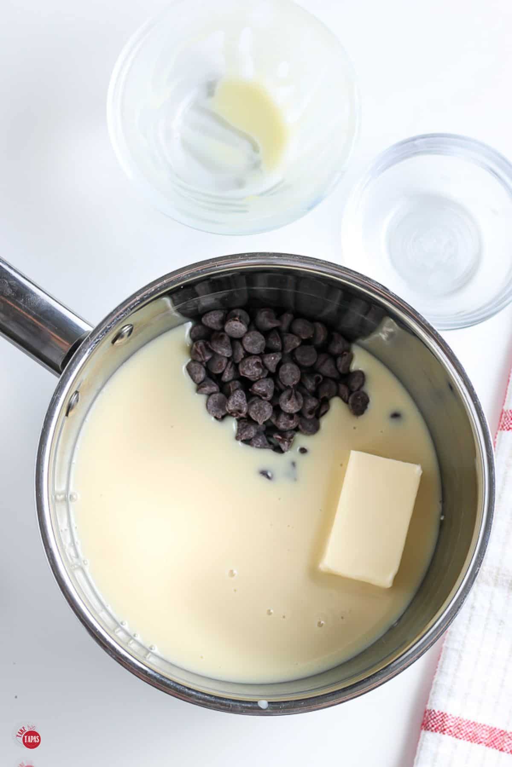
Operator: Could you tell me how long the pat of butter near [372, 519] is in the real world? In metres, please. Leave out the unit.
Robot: 0.056
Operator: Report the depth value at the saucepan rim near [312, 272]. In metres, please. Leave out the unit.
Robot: 0.457
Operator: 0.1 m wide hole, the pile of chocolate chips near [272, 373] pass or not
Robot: Yes
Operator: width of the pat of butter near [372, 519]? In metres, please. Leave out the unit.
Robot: 0.033
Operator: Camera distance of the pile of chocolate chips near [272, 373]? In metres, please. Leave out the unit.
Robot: 0.510
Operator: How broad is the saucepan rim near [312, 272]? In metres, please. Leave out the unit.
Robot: 0.182
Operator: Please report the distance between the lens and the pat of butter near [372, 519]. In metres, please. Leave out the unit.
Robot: 0.495
